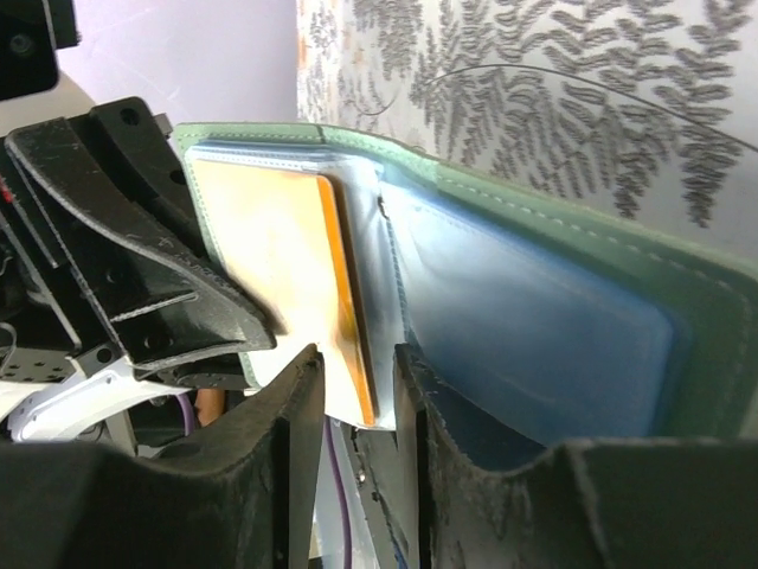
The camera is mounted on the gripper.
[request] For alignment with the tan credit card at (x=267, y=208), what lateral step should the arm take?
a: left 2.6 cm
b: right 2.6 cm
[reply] a
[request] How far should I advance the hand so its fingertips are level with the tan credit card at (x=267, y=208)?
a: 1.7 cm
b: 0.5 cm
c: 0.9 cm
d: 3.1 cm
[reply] d
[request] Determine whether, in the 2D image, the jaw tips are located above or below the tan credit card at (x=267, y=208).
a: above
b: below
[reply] b
